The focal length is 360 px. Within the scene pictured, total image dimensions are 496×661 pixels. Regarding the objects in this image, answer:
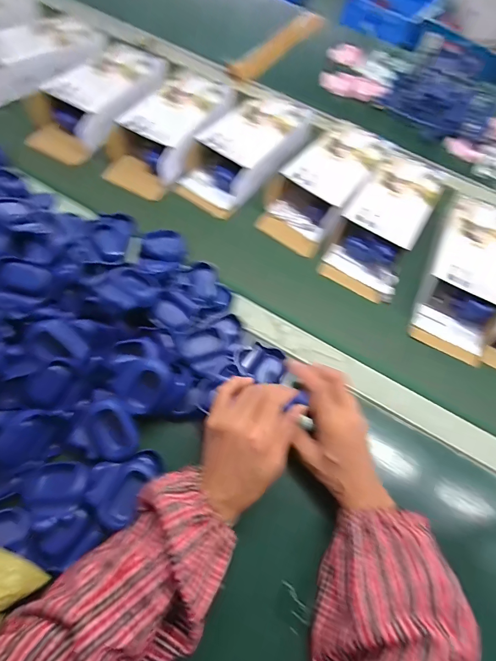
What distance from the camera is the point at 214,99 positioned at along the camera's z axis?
0.58m

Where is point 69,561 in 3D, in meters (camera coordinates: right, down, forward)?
(-0.162, 0.209, 0.326)

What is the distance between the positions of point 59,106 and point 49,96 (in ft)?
0.06

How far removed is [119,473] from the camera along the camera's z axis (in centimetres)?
34.5

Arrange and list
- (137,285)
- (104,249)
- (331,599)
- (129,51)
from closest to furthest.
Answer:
1. (331,599)
2. (137,285)
3. (104,249)
4. (129,51)

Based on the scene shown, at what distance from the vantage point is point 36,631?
0.879 feet

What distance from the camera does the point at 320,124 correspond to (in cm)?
58.5

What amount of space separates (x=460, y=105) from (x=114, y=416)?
30.80 inches

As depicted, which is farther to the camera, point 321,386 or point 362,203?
point 362,203

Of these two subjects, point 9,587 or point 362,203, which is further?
point 362,203

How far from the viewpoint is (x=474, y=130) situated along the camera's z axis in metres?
0.67

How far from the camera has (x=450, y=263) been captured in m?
0.48

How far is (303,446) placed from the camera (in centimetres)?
35.8

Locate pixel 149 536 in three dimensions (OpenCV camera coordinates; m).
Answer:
(-0.086, 0.180, 0.314)

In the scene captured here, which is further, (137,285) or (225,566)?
(137,285)

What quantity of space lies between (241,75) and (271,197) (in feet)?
1.09

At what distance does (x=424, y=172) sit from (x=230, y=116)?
317mm

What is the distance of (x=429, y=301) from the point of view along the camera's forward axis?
1.618 ft

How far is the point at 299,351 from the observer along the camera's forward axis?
0.47 m

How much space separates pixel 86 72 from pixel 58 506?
24.34 inches

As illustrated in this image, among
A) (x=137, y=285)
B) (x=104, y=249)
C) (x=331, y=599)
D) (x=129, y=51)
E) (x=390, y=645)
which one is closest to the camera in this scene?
(x=390, y=645)

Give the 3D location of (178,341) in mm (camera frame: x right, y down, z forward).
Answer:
(-78, 13, 406)

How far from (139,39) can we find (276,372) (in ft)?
2.27
